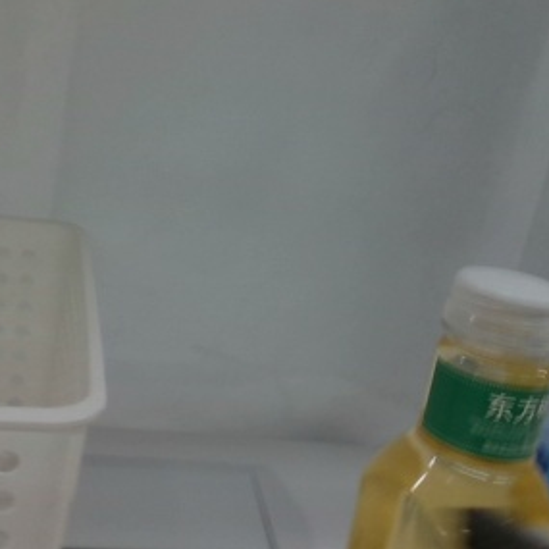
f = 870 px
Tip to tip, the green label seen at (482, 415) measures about 3.5 cm.
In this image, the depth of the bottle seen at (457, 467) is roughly 27.5 cm.
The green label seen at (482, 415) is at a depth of 26.6 cm.
